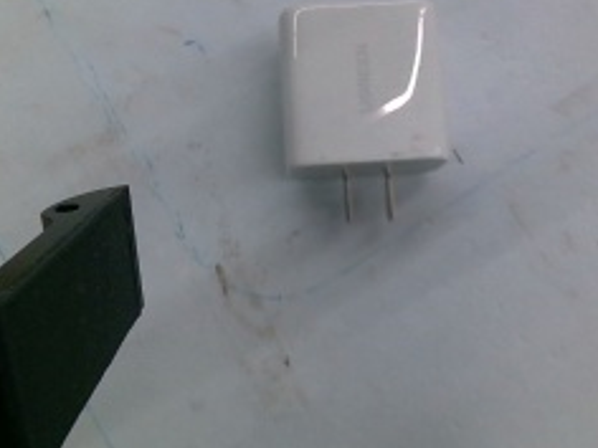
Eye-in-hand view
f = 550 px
How far away does the white charger seen at column 363, row 87 sit from the point where this was shot?
Answer: About 151 millimeters
In this picture, how far from the camera is the spot at pixel column 548, row 69?
Answer: About 179 millimeters
please estimate depth for the spot at pixel column 414, row 436
Answer: About 170 millimeters
From this vantage point, how far off is the spot at pixel column 150, row 46?
Answer: About 184 millimeters
